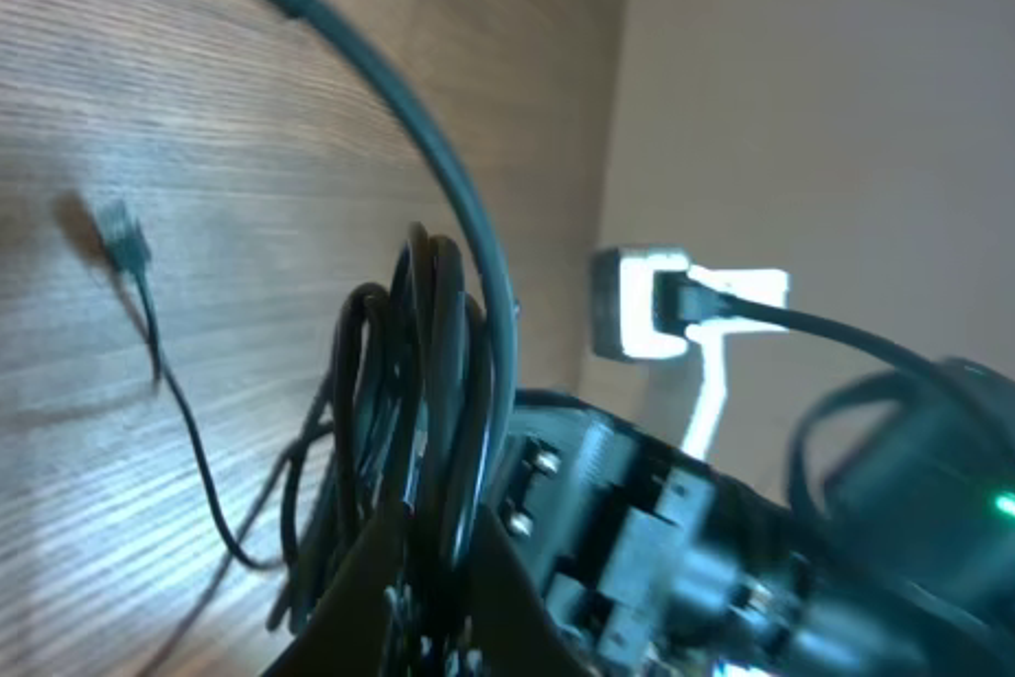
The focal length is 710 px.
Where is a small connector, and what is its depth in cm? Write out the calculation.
Location: (119, 228)
Endpoints: (110, 202), (134, 275)
Apparent span = √((134 - 110)² + (275 - 202)²) = 77 px
Real span ≈ 3.0 cm
Distance from the camera = focal length × real span / apparent span = 710 × 3.0 / 77 = 27.7 cm
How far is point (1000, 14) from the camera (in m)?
0.63
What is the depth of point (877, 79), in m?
0.69
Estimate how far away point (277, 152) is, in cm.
33.8
